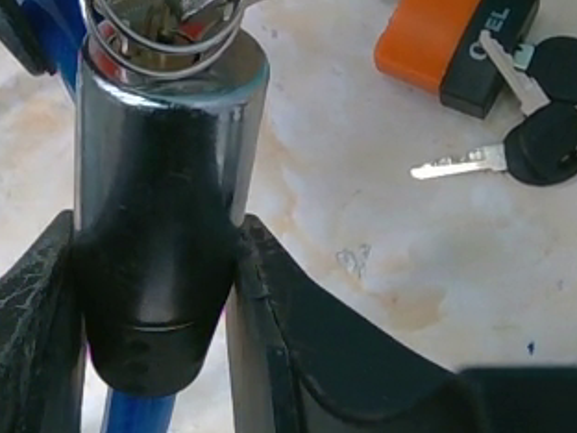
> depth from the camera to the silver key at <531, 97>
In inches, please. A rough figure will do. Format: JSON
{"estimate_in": 10}
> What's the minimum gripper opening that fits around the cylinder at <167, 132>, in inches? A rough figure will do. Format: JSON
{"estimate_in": 1}
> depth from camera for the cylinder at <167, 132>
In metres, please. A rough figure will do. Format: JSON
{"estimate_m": 0.10}
